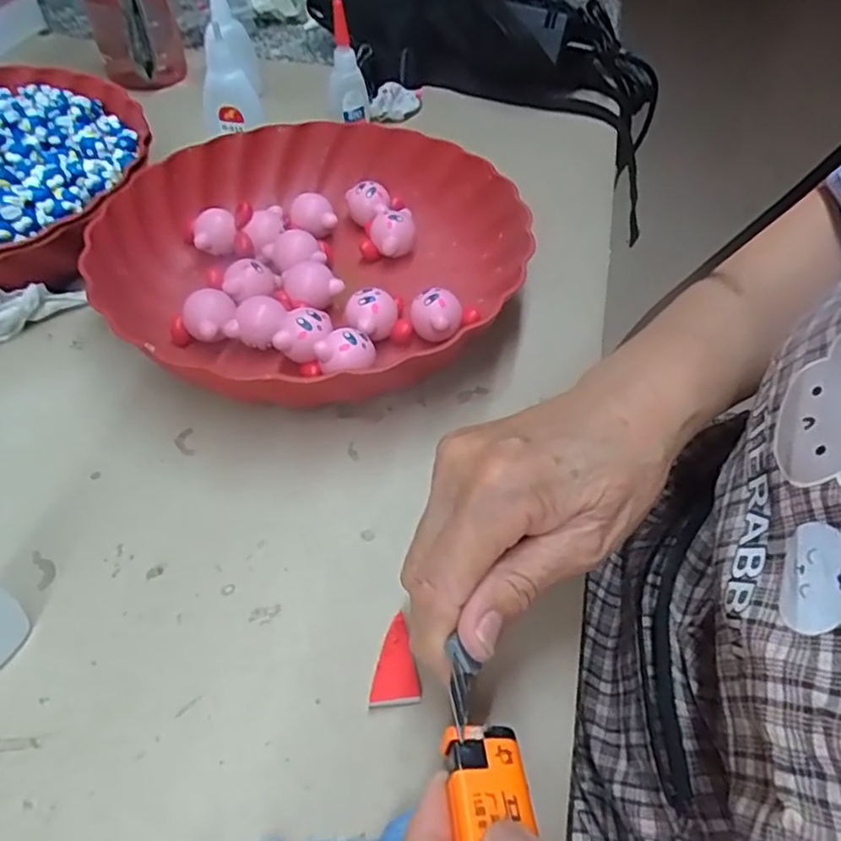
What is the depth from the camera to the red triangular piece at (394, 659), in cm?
25.4
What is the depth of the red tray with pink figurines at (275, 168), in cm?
38.8
